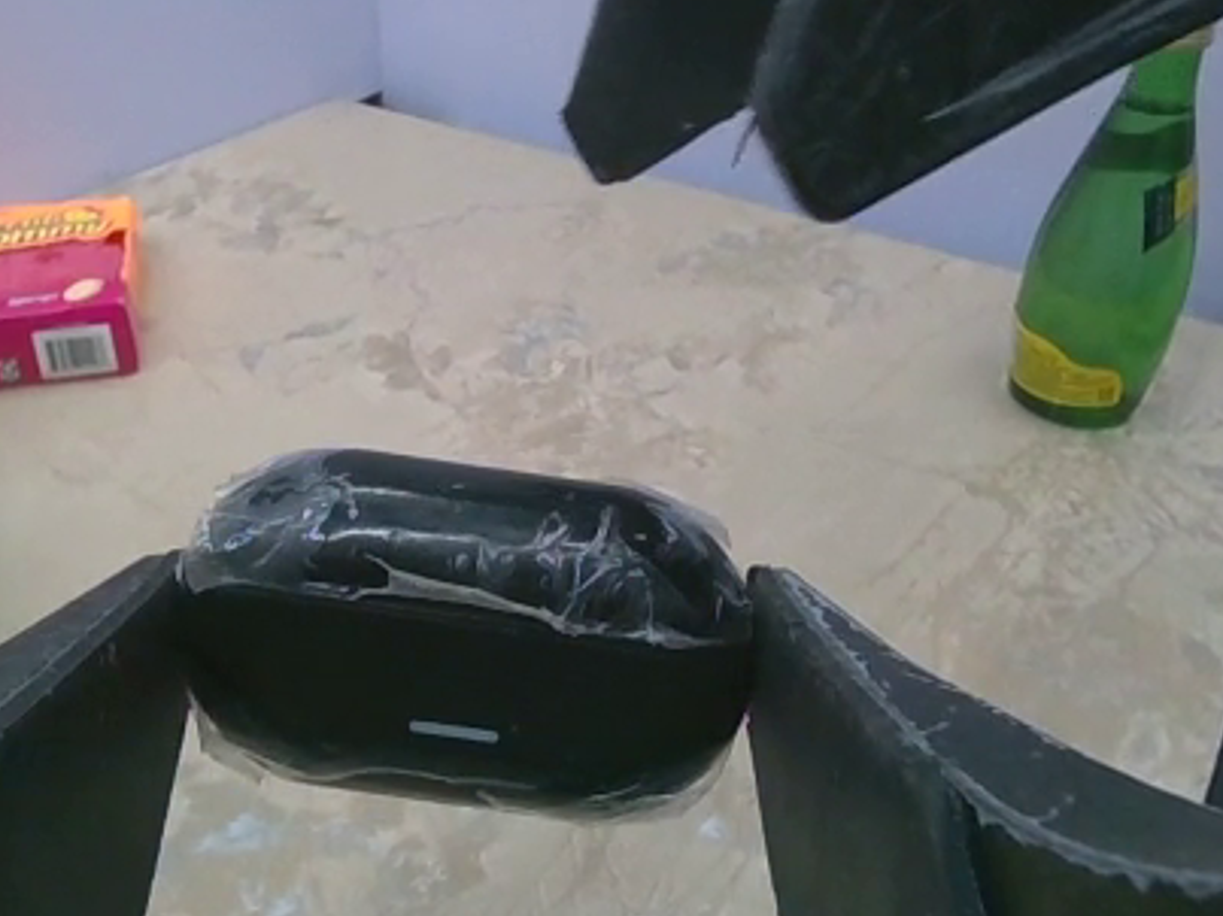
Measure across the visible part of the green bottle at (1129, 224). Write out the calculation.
True size: about 5.9 cm
Edges: (1055, 200), (1193, 246)
Apparent size = sqrt((1193 - 1055)^2 + (246 - 200)^2) = 145 px
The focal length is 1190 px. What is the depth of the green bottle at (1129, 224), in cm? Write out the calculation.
Distance = focal length * true size / apparent size = 1190 * 5.9 / 145 = 48.4 cm
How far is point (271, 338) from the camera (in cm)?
61.7
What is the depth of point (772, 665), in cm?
13.2
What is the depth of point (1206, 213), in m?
0.658
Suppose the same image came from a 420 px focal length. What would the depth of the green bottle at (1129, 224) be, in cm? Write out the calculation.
Distance = focal length * true size / apparent size = 420 * 5.9 / 145 = 17.1 cm
